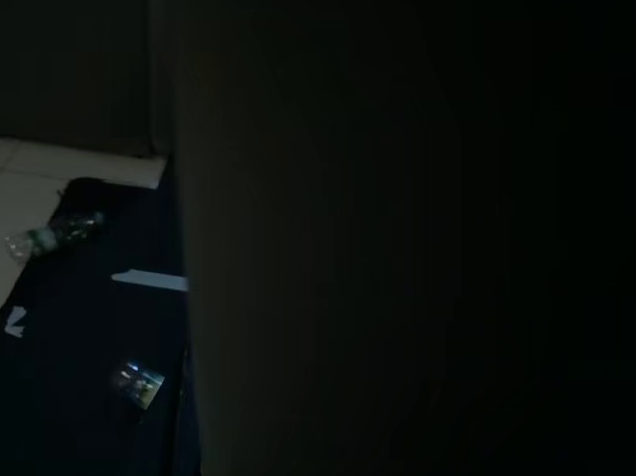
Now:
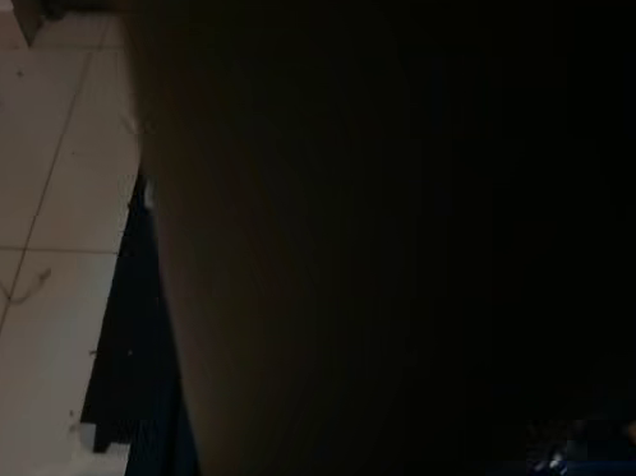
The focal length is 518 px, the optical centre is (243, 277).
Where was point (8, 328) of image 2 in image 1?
out of view
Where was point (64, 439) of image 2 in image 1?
out of view
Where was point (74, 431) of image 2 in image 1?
out of view
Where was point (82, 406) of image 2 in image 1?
out of view
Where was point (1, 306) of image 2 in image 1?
out of view
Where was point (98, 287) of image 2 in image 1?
out of view
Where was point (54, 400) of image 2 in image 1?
out of view
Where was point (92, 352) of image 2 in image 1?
out of view
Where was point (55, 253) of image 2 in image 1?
out of view
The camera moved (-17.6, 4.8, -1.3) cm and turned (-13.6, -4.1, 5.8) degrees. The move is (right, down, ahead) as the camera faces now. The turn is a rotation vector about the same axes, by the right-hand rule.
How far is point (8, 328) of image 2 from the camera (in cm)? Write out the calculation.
Same point in image 1: out of view, so can't triangulate
Estimated depth ≈ 86.0 cm
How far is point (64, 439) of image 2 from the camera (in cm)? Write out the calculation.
Same point in image 1: out of view, so can't triangulate
Estimated depth ≈ 77.7 cm
